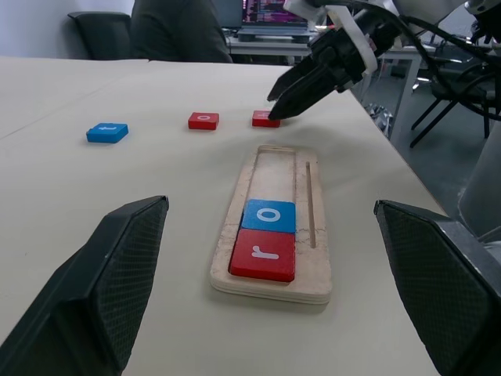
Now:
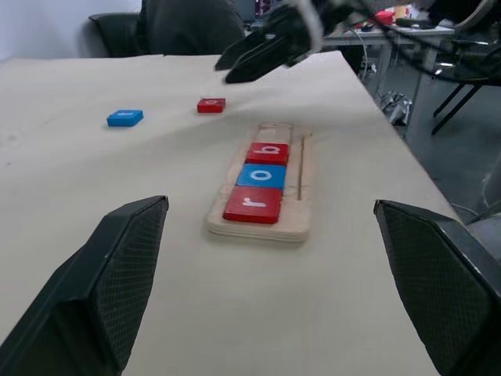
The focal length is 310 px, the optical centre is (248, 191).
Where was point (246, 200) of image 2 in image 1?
[254, 248]
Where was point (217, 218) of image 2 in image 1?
[221, 272]
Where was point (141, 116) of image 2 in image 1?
[125, 131]
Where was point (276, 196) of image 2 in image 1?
[289, 244]
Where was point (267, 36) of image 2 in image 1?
moved
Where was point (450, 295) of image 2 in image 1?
on the gripper
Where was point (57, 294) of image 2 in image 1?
on the gripper
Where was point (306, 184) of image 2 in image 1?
[320, 227]
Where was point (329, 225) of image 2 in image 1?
[348, 278]
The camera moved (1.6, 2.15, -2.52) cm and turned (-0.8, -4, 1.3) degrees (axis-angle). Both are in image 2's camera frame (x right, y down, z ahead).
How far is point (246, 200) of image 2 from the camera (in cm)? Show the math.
Same point in image 1: (254, 248)
Lens distortion: small
Corrected for the turn = (254, 248) rotated by (0.8, 4, -1.3) degrees = (277, 243)
Parallax in y = 243 - 200 = 43 px
Pixels from centre = 243 - 191 = 52 px
Depth = (focal length * move down - pixels from centre * move ahead) / parallax = (310 * 2.15 - 52 * (-2.52)) / 43 = (666.5 - (-131.04)) / 43 = 797.54 / 43 = 18.5 cm
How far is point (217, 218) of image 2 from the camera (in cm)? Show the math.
Same point in image 1: (221, 272)
Lens distortion: small
Corrected for the turn = (221, 272) rotated by (0.8, 4, -1.3) degrees = (245, 267)
Parallax in y = 267 - 218 = 49 px
Pixels from centre = 267 - 191 = 76 px
Depth = (focal length * move down - pixels from centre * move ahead) / parallax = (310 * 2.15 - 76 * (-2.52)) / 49 = (666.5 - (-191.52)) / 49 = 858.02 / 49 = 17.5 cm
